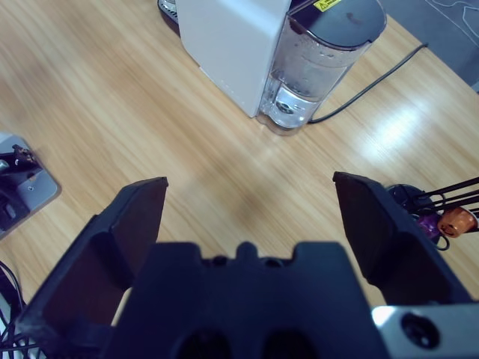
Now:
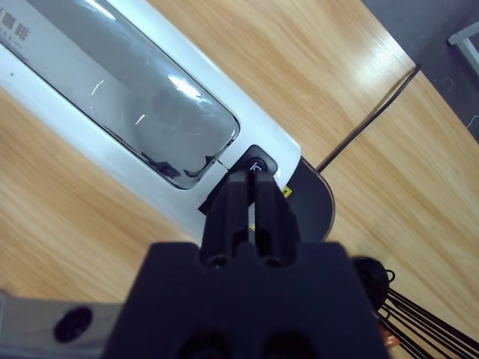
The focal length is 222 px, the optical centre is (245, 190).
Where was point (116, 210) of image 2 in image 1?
[168, 104]
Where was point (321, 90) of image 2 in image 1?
hidden
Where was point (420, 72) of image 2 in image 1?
[426, 48]
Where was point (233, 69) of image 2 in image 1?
hidden
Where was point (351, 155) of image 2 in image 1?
[380, 96]
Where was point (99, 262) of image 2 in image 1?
[141, 145]
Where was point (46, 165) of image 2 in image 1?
[119, 63]
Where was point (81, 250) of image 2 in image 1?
[127, 132]
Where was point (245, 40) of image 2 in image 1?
hidden
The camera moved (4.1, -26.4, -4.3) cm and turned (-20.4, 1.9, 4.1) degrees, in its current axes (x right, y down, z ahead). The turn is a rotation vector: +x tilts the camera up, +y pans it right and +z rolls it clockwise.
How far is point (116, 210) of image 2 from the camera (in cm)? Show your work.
Match in image 1: (168, 104)
Lens distortion: small
Without the rotation = (168, 104) rotated by (20.4, -1.9, -4.1) degrees = (129, -1)
Disparity in y = -1 − 210 = -211 px
Pixels from centre = -1 − 190 = -191 px
Depth = (focal length × move down − pixels from centre × move ahead) / disparity = (222 × (-26.4) − (-191) × (-4.3)) / (-211) = (-5860.8 − 821.3) / (-211) = -6682.1 / (-211) = 31.7 cm
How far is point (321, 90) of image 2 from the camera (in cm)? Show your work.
Match in image 1: hidden, so can't triangulate
Depth ≈ 35.1 cm
